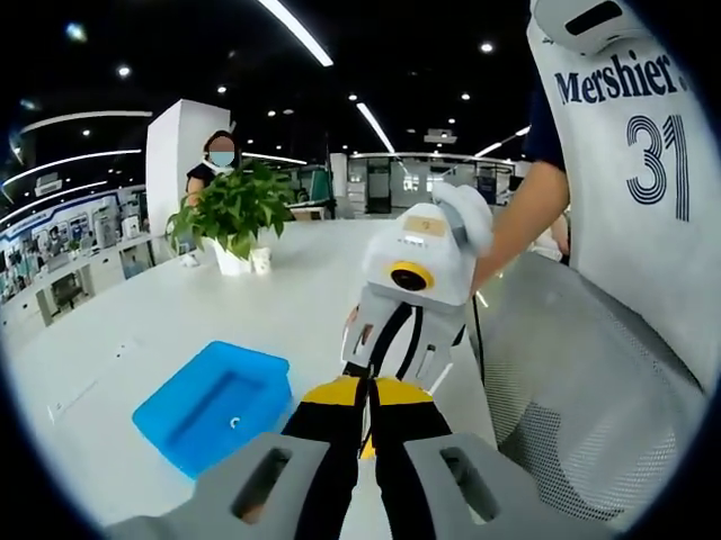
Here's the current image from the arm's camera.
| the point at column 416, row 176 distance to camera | 5079 mm |
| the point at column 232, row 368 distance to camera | 261 mm |
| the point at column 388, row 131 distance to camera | 4690 mm |
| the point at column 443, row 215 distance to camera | 138 mm |
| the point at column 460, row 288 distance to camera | 140 mm |
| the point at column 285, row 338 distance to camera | 361 mm |
